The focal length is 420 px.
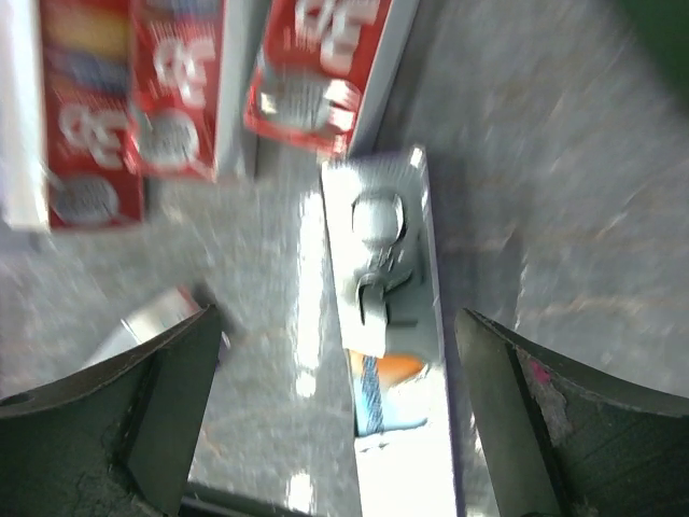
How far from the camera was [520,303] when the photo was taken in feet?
0.698

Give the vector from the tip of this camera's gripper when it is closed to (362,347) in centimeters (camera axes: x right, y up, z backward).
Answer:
(1.1, -2.0, -4.8)

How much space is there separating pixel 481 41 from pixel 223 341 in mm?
220

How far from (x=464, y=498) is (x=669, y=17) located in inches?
9.70

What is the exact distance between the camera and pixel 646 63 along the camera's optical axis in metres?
0.185

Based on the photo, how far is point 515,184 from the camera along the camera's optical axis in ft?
0.677

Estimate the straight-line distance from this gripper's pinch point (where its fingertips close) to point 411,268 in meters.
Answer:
0.050

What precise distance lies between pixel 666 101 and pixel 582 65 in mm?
39

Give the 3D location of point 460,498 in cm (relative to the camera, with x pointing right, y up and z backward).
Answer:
(6.1, -12.4, -21.6)

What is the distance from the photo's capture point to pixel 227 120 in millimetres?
204

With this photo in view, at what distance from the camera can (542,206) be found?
20.4 cm

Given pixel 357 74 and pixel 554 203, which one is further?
pixel 554 203

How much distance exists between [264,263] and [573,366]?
18.6 centimetres

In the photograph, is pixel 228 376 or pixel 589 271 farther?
pixel 228 376

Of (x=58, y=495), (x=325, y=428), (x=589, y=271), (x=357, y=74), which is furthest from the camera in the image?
(x=325, y=428)

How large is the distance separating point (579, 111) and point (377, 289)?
12.6cm

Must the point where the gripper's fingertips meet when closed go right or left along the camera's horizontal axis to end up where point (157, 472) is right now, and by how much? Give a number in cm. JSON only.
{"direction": "left", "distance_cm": 4.2}

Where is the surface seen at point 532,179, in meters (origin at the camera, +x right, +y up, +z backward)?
(0.093, 0.039, -0.204)

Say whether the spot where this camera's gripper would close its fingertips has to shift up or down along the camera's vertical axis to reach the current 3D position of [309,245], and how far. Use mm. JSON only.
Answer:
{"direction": "up", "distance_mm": 29}

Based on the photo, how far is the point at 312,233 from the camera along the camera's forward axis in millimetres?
238

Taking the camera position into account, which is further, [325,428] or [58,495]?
[325,428]

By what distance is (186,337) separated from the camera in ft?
0.385

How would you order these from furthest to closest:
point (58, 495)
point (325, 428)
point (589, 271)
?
point (325, 428) > point (589, 271) > point (58, 495)

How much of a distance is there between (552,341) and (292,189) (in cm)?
16.0

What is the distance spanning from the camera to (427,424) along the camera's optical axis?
0.634ft

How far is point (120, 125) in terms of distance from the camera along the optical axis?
0.240 meters

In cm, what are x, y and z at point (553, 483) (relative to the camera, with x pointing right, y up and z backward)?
(4.2, -4.4, -8.2)
